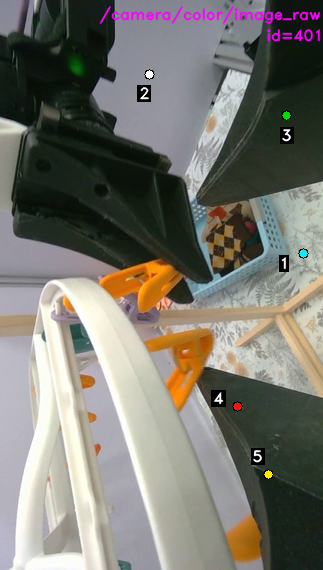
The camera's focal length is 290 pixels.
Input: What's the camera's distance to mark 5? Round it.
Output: 3 in.
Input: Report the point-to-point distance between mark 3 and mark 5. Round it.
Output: 3 in.
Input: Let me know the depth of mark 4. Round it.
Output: 4 in.
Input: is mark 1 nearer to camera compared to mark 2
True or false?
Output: True.
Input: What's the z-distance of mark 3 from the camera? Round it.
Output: 3 in.
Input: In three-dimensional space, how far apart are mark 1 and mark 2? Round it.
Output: 23 in.
